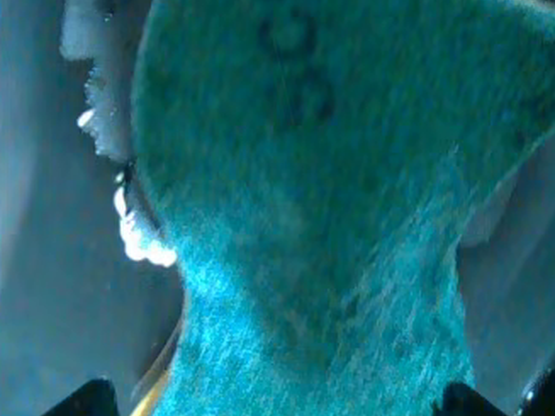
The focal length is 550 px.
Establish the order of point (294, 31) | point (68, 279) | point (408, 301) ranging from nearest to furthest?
point (294, 31), point (408, 301), point (68, 279)

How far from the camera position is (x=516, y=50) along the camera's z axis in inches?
3.06

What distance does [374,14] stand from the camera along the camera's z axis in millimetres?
76

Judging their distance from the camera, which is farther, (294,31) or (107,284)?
(107,284)

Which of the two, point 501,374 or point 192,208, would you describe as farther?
point 501,374

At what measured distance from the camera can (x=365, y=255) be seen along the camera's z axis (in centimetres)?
9.5

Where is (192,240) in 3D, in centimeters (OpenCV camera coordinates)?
(-1.5, 0.6, 9.8)

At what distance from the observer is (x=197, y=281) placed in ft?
0.333

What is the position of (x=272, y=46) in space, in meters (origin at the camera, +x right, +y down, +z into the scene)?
(-0.001, -0.023, 0.079)

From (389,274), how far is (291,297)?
1.8cm

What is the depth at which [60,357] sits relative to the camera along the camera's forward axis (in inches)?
5.30

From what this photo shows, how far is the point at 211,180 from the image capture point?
3.62 inches

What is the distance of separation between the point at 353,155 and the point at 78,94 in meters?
0.058

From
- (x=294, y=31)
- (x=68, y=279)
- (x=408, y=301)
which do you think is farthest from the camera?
(x=68, y=279)

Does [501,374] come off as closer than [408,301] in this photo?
No

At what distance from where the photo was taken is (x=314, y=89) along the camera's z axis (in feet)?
0.268

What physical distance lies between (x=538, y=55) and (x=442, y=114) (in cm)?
1.5

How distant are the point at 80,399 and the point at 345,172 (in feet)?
0.175

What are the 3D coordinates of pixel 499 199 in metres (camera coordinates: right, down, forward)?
(0.049, -0.002, 0.122)

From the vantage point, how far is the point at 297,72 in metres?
0.081

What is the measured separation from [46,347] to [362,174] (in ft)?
0.302

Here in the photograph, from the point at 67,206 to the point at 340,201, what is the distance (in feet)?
0.206

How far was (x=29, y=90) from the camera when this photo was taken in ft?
0.358
